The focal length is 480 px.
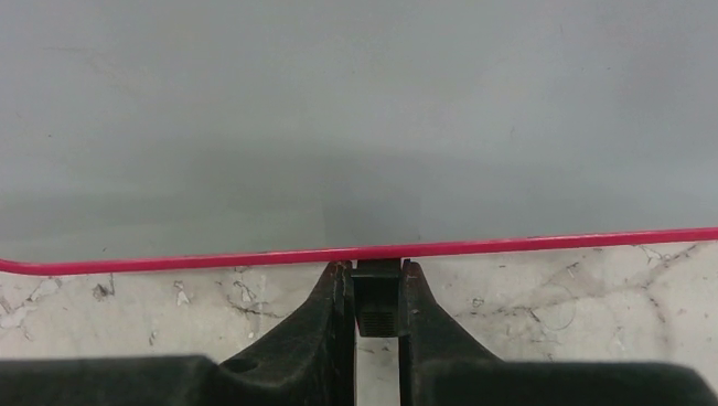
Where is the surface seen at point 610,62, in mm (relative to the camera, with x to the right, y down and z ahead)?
(87, -49, 159)

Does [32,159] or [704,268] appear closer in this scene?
[704,268]

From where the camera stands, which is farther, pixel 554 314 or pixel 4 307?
pixel 4 307

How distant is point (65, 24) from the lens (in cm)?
18.0

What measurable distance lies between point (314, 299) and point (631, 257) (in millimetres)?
116

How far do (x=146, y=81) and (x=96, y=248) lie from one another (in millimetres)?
63

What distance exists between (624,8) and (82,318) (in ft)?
0.73

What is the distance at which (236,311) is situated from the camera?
0.573ft

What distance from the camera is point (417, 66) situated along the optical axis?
166 mm

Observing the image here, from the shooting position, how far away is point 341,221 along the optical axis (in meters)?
0.17

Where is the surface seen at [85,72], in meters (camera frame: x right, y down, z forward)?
(-0.098, -0.047, 0.180)

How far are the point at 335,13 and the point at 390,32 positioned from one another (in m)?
0.02

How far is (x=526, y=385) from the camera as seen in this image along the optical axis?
0.102 ft

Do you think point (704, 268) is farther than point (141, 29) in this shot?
No

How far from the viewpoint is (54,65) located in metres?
0.18

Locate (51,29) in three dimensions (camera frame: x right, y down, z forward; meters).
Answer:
(-0.110, -0.062, 0.181)

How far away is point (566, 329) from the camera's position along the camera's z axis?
162mm

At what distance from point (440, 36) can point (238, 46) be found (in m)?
0.07

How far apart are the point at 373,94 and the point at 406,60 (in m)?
0.02

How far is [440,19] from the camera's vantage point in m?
0.17

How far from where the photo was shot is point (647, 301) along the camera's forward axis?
0.520 feet
